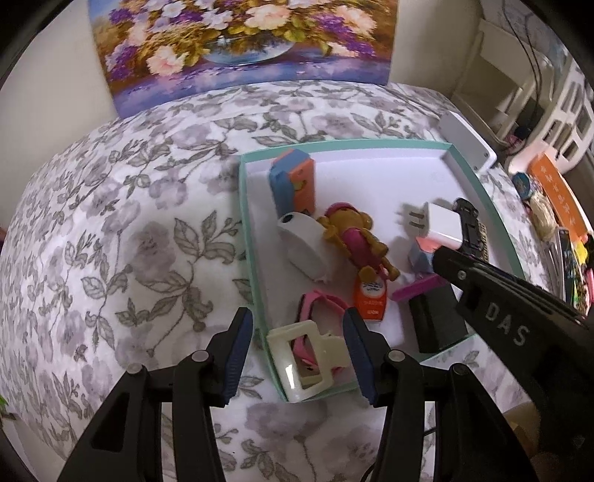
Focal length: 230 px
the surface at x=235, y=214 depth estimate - 8.9 in
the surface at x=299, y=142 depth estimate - 10.5 in
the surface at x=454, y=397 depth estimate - 2.0 in
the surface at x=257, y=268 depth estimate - 7.9 in
